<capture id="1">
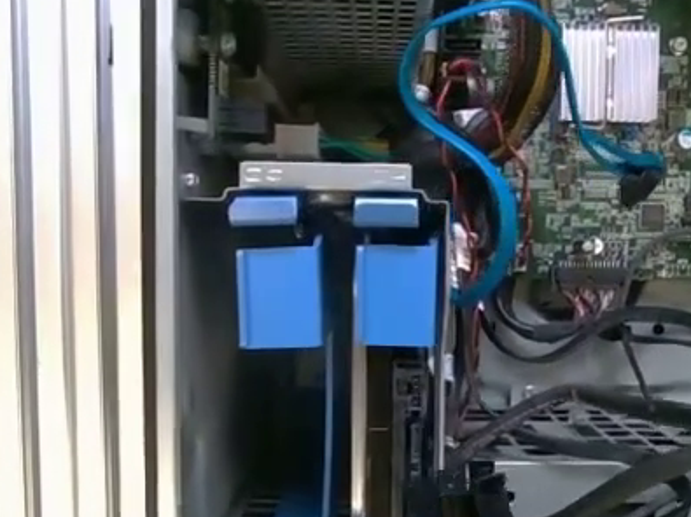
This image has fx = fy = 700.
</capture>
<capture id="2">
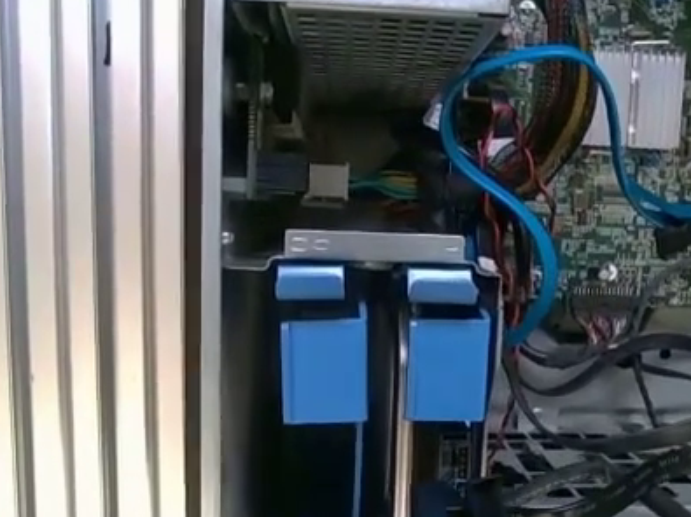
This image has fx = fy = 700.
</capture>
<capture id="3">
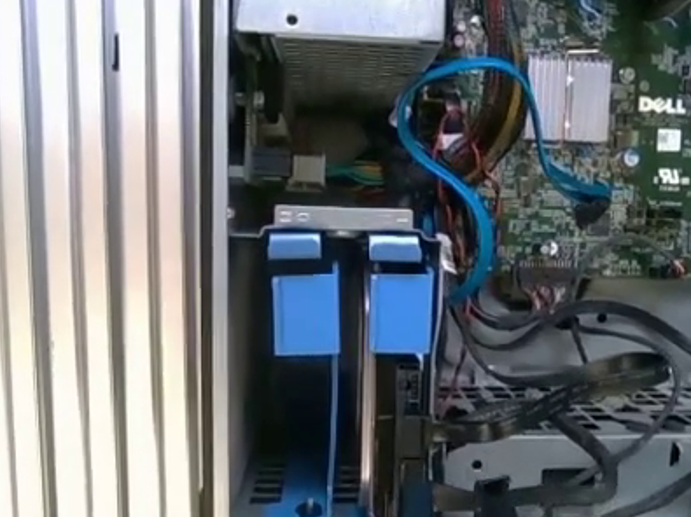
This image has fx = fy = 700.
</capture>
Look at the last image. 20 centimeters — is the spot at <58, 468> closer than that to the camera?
No.
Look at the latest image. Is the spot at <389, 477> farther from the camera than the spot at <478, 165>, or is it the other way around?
spot at <478, 165>
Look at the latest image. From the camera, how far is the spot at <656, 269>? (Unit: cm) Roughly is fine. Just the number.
36
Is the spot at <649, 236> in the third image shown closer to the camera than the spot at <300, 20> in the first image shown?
No.
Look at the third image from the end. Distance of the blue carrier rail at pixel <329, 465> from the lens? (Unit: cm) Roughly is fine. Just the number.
21
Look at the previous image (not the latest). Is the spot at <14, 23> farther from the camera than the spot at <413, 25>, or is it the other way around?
spot at <14, 23>
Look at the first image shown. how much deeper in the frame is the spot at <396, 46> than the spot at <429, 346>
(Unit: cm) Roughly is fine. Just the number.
6
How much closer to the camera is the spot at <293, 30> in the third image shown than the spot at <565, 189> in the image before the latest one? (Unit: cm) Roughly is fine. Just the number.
10
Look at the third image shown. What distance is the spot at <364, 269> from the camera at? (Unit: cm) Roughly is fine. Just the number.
23
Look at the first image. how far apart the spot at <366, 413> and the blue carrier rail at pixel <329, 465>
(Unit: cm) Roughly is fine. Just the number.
4
